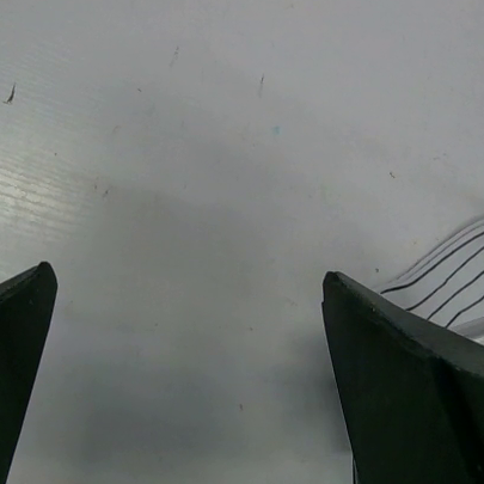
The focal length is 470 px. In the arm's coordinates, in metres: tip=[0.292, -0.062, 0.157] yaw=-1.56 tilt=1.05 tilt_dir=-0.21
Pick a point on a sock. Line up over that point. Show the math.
Sock: pixel (479, 271)
Spot straight below the gripper: (111, 282)
Error right in the image ≈ 0.300 m
Error up in the image ≈ 0.011 m
Image right, in the arm's axes = (cos(yaw), sin(yaw)) = (cos(-1.56), sin(-1.56)) = (0.011, -1.000)
Image up, in the arm's axes = (-sin(yaw), cos(yaw)) = (1.000, 0.011)
Move = error right * image right + error up * image up = 0.300 * (0.011, -1.000) + 0.011 * (1.000, 0.011) = (0.014, -0.300) m
Target = tip + move = (0.292, -0.062) + (0.014, -0.300) = (0.306, -0.362) m
Distance to move = sqrt(0.014^2 + (-0.300)^2) = 0.300 m
Lined up to begin with (within 0.02 m)? 0.300 >= 0.02, so no
